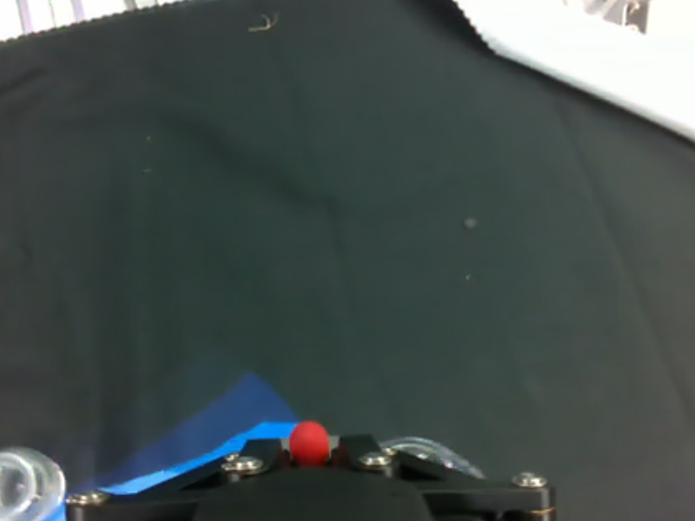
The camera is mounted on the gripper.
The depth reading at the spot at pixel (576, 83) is 62.2cm.
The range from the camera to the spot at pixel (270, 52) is 59.3cm.
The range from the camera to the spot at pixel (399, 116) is 59.6cm.
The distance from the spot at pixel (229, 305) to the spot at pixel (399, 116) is 20.4cm.
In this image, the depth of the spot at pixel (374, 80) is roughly 60.1cm.
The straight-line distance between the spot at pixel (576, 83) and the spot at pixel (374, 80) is 16.7cm.
